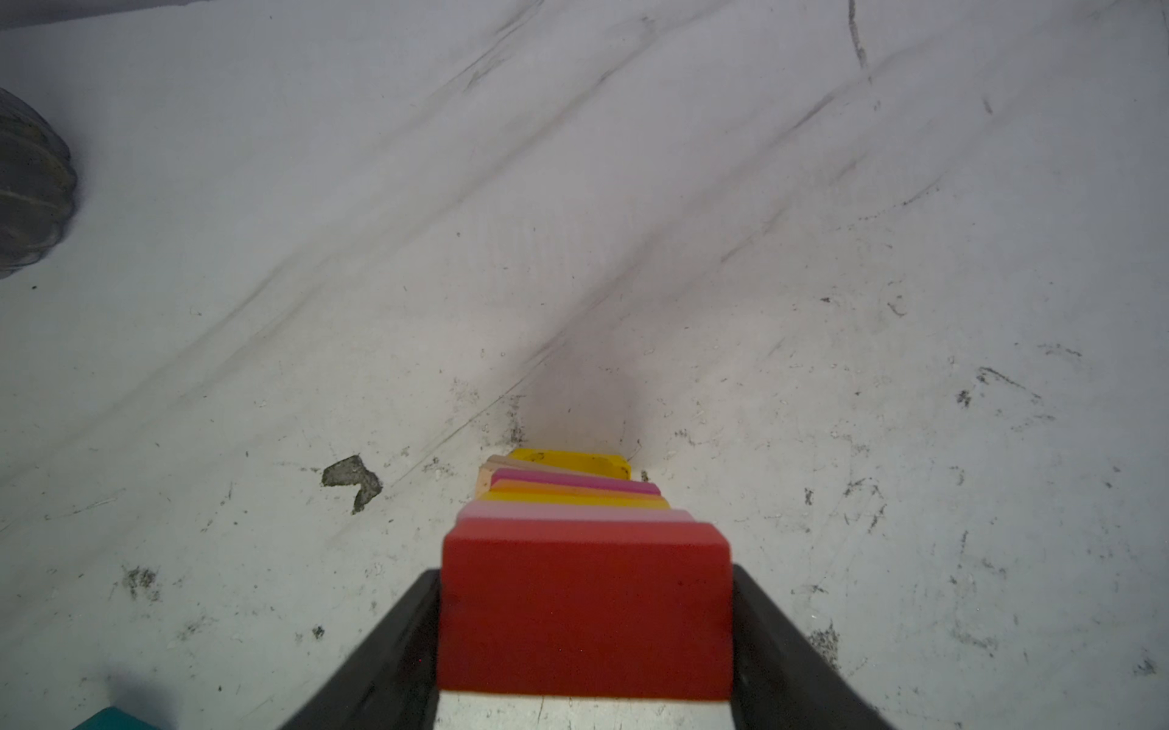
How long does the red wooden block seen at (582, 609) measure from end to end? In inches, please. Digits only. 2.3
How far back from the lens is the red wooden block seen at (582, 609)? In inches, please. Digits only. 3.2
